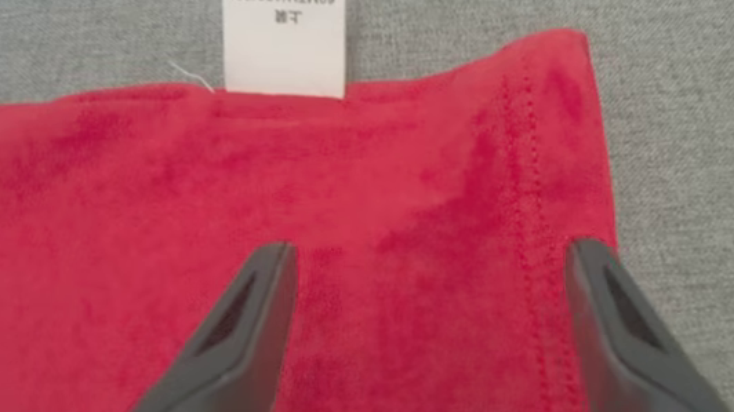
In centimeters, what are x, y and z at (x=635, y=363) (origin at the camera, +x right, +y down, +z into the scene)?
(3.3, 1.9, 7.8)

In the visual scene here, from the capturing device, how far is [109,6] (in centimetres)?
18.7

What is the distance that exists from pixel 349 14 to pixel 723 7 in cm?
9.3

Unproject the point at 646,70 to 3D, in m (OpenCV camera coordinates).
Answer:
(0.065, -0.032, 0.153)

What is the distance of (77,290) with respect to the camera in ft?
0.469

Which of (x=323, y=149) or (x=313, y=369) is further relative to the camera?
(x=323, y=149)

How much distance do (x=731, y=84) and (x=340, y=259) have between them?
0.322 feet

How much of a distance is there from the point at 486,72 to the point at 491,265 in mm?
46

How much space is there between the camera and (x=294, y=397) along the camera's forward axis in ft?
0.410

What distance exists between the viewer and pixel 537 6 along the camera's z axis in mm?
167

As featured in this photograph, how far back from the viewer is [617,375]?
0.079 meters

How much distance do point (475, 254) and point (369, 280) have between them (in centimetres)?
2.2

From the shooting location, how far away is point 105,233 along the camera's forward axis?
0.148 metres

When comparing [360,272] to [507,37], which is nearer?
[360,272]

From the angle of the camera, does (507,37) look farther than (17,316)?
Yes

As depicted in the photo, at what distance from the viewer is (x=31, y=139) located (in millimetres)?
156

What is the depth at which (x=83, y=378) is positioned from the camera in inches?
5.28

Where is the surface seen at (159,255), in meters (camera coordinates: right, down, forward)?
(-0.042, 0.010, 0.143)

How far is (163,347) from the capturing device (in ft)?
0.439

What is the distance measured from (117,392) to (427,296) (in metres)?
0.061
